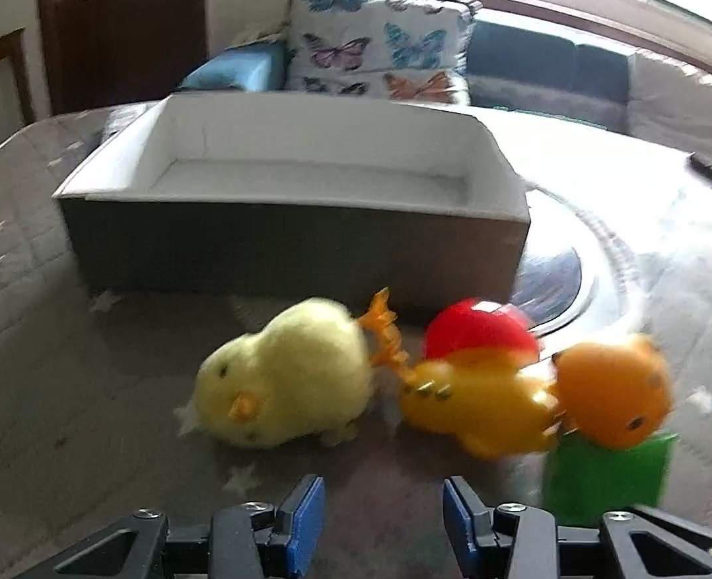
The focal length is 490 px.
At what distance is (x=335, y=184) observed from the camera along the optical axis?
40.5 centimetres

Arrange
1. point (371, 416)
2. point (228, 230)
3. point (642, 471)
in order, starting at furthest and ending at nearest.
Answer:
point (228, 230) → point (371, 416) → point (642, 471)

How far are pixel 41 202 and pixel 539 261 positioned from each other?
0.45m

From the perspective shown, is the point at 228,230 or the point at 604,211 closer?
the point at 228,230

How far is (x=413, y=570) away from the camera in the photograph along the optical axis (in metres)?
0.17

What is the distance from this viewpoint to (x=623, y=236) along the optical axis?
39.0cm

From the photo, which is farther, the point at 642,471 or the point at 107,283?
the point at 107,283

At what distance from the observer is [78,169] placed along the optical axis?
0.28 meters

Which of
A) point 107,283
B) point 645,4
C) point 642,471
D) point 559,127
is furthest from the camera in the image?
point 645,4

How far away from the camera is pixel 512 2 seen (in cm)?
192.5

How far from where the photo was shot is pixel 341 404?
0.628ft

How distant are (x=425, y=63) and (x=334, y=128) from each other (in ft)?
4.32

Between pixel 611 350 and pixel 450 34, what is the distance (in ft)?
5.42

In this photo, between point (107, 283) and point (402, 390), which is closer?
point (402, 390)

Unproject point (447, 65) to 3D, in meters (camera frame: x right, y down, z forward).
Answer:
(0.299, -0.785, 1.560)

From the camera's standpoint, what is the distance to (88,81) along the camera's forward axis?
2.07 metres

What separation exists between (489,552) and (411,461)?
0.12 m

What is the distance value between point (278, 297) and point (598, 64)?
1962 mm

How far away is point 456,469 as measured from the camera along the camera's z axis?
205mm

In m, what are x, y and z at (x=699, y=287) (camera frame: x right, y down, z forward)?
(0.286, -0.013, 0.340)

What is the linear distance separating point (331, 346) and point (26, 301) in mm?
241

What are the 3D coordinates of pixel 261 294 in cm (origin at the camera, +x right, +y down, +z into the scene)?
(-5.6, 0.2, 29.1)

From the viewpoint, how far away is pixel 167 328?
0.27m
